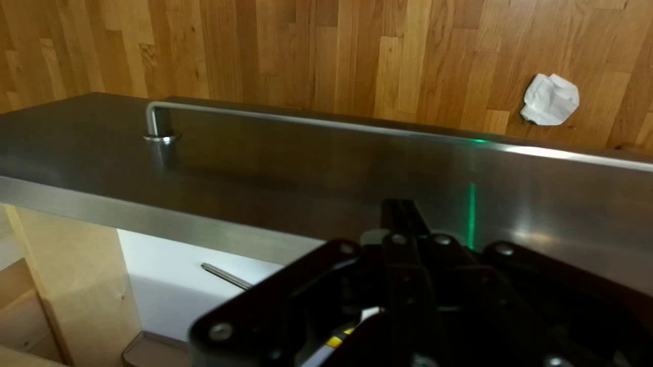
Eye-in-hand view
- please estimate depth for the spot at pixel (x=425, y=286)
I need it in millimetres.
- Its depth is about 95 millimetres.
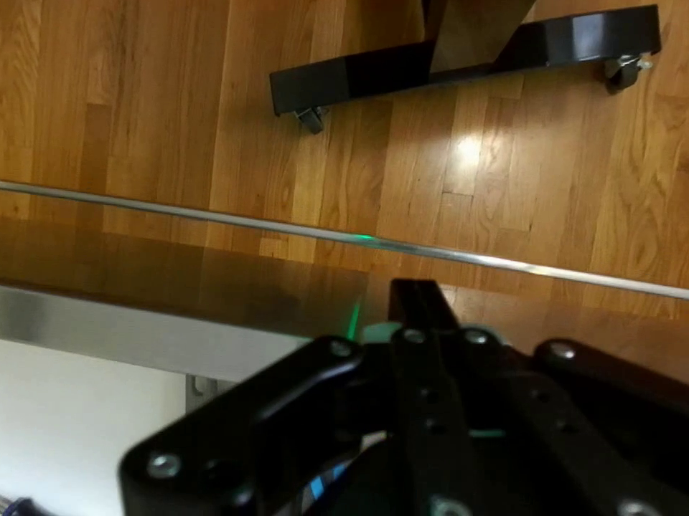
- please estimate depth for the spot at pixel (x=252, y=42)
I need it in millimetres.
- Its depth is about 1021 millimetres.
